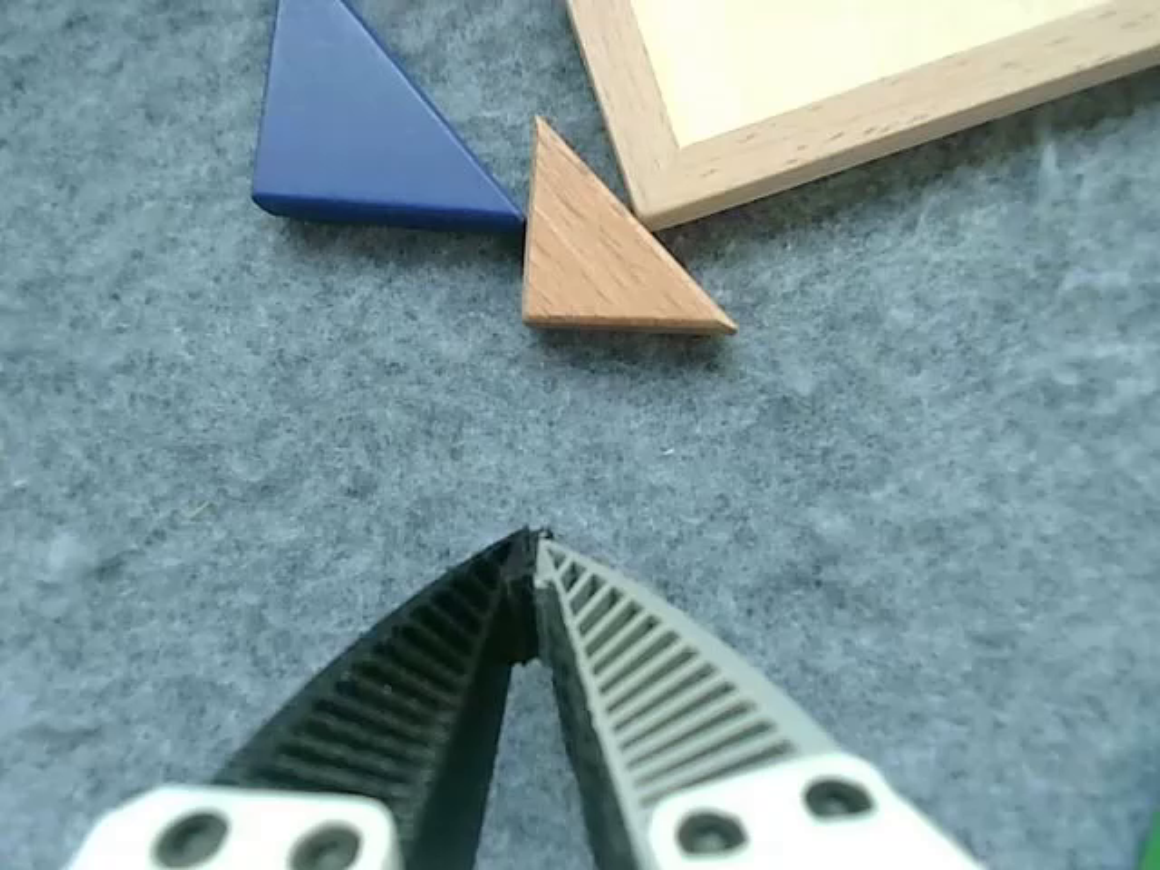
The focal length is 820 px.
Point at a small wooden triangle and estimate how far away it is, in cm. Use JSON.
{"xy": [599, 272], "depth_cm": 13.0}
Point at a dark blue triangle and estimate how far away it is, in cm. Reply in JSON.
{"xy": [356, 145], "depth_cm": 13.7}
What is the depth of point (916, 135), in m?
0.128
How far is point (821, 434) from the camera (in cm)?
13.1
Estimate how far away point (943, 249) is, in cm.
13.2
